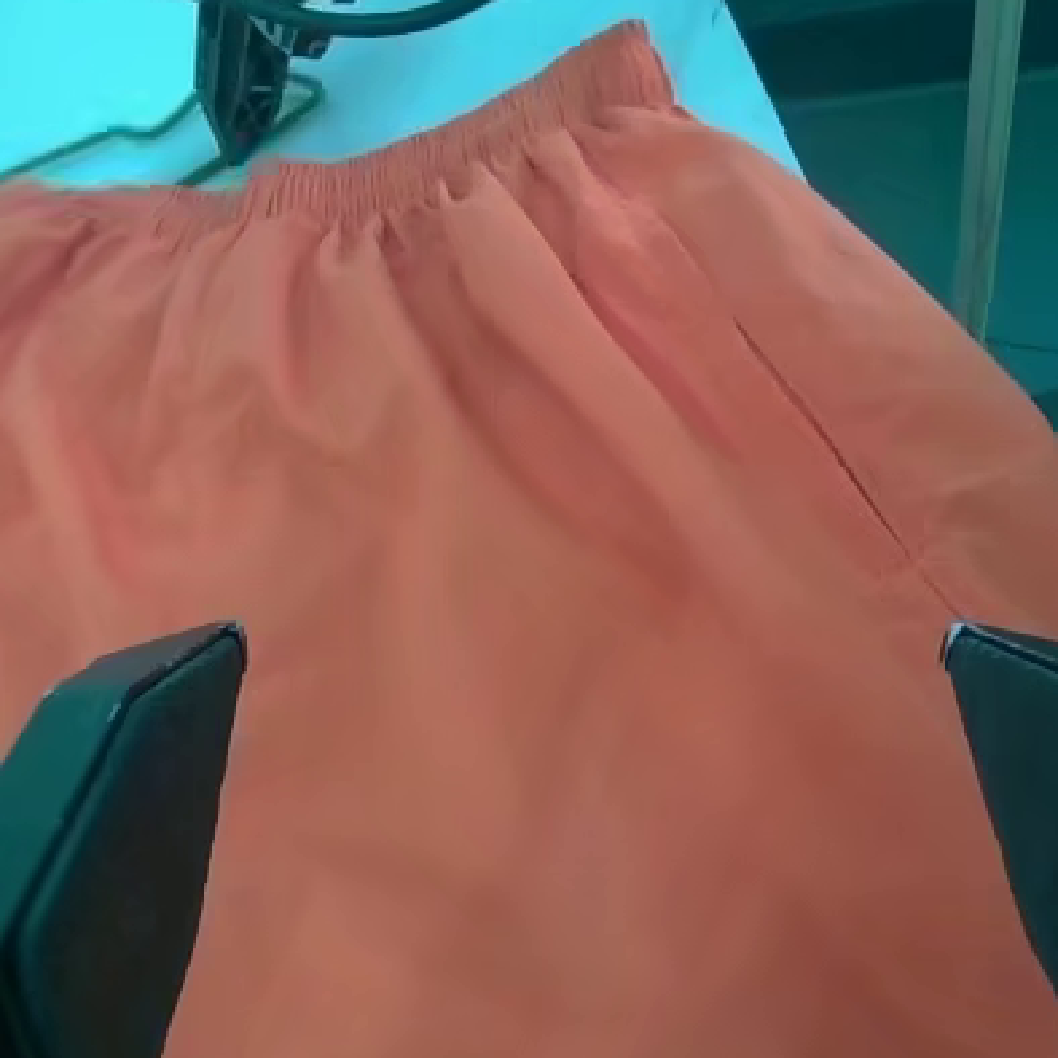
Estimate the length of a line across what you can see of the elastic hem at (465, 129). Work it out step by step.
True span ≈ 18.8 cm
Endpoints: (153, 222), (665, 70)
Apparent span = √((665 − 153)² + (222 − 70)²) = 534 px
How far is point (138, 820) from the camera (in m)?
0.075
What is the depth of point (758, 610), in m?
0.235
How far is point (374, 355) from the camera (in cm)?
31.2
